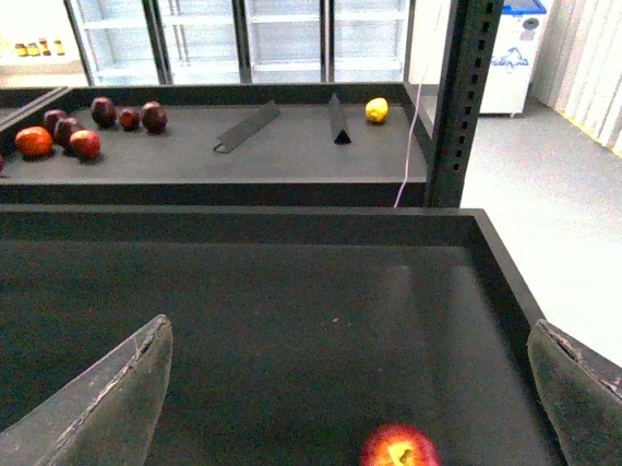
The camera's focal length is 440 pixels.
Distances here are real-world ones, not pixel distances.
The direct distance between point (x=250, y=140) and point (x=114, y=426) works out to 48.2 in.
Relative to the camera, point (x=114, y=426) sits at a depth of 2.9 in.
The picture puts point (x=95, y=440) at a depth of 2.7 in.
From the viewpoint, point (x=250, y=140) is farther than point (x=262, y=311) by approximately 22.8 in.
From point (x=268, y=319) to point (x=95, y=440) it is 23.6 in.
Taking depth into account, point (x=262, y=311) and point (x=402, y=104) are 41.1 in apart.
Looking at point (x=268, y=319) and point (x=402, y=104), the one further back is point (x=402, y=104).
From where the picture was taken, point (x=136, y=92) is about 59.2 in away.
